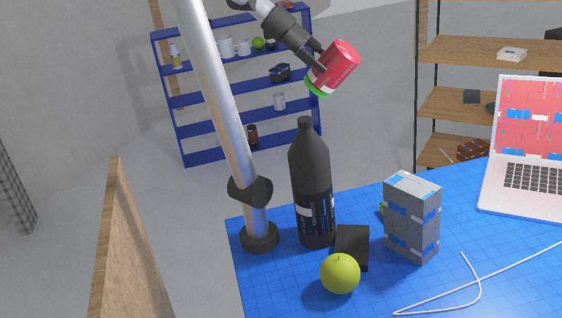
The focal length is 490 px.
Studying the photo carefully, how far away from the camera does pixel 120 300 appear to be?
0.822 metres

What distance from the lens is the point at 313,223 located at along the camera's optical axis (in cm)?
106.7

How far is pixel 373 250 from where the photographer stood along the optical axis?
1084 mm

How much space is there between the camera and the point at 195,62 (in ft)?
2.797

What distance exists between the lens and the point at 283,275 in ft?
3.449

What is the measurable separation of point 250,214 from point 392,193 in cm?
30.6

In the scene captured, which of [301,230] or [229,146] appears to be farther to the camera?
[301,230]

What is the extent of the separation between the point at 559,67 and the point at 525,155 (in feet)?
2.382

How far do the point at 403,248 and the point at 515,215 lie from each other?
282 mm

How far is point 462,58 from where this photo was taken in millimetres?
1980

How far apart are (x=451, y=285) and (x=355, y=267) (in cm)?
19.6

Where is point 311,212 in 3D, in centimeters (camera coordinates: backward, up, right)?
(-105.1, -11.5, 6.6)

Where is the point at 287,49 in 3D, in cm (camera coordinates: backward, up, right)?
(-281.1, 63.3, 3.5)

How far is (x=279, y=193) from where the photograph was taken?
8.776 ft

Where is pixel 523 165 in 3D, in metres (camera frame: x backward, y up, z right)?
(-1.262, -0.015, 0.620)

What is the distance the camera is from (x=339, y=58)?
112.9 cm

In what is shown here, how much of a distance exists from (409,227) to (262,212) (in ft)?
1.029

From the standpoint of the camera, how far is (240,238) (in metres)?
1.124

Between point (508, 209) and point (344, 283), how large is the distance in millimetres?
452
